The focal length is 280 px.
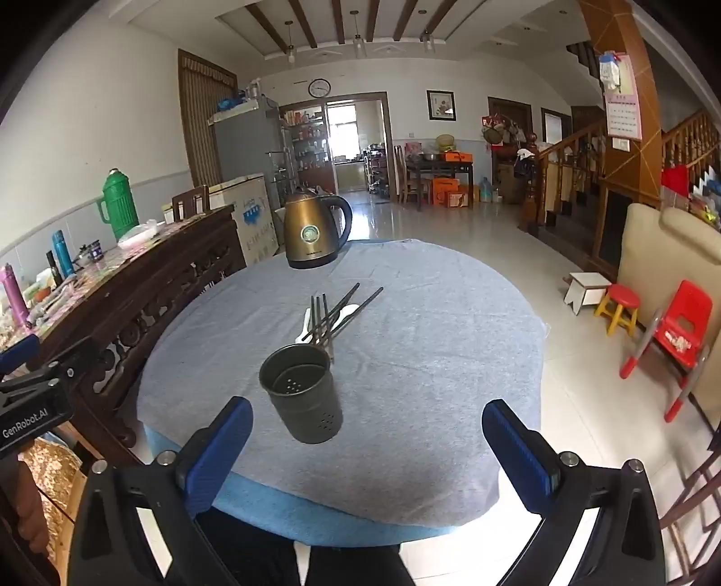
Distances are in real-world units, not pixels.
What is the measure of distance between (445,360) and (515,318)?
18.0 centimetres

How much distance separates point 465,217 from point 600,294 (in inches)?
90.71

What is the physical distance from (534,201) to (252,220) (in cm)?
295.4

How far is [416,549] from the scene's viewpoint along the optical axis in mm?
574

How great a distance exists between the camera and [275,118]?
2.580 metres

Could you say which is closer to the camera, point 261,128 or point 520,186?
point 261,128

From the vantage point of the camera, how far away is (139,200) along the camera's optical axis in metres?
1.339

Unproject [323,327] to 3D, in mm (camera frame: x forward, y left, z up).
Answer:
(491, 74, -17)

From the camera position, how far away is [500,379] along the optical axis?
342mm

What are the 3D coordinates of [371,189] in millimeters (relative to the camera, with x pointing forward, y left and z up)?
(4546, -107, 2276)

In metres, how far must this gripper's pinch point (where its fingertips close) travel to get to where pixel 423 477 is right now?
0.183

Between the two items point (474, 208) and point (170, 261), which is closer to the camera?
point (170, 261)

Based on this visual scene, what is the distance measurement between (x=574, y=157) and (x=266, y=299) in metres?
3.500

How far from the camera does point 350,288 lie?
60.8 centimetres

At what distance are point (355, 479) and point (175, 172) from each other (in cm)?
258.6

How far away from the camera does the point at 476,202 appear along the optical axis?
4.013 metres

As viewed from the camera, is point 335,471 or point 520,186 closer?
point 335,471

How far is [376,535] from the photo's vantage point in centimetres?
20.4

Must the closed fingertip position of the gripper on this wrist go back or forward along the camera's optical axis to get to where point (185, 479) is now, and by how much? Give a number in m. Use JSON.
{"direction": "back", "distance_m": 0.072}

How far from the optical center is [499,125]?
3505 millimetres

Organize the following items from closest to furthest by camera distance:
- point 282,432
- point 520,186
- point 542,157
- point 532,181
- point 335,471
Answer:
point 335,471
point 282,432
point 542,157
point 532,181
point 520,186

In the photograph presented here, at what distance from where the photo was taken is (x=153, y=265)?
56.7 centimetres

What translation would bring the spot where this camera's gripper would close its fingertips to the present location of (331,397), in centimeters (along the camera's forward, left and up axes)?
(16.0, 3.7, -4.9)

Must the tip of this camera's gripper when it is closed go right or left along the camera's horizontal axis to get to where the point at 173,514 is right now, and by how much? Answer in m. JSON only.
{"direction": "left", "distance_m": 0.048}

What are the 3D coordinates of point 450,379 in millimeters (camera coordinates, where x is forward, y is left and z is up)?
(356, -115, -83)

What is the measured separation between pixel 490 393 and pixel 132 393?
0.653m

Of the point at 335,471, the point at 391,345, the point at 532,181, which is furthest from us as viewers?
the point at 532,181
